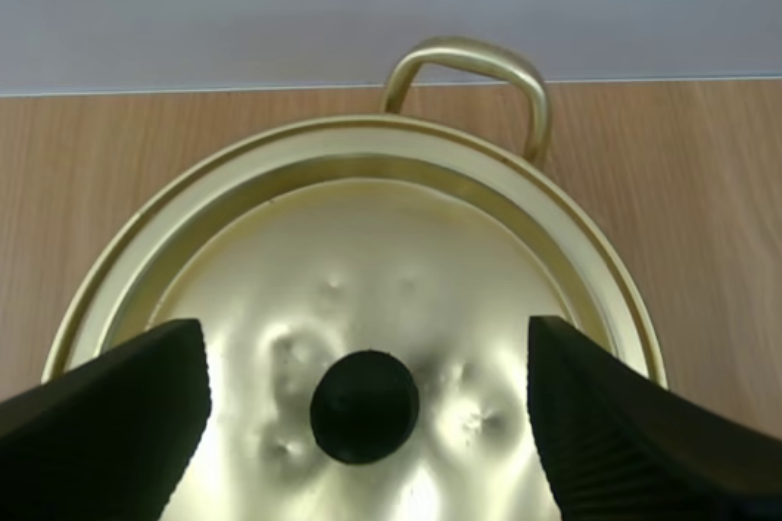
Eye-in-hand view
is the black lid knob seen at [367, 405] over 1 cm wide
=> Yes
Distance of the black lid knob seen at [367, 405] from the lens? A rough figure will do.
=> Around 15 cm
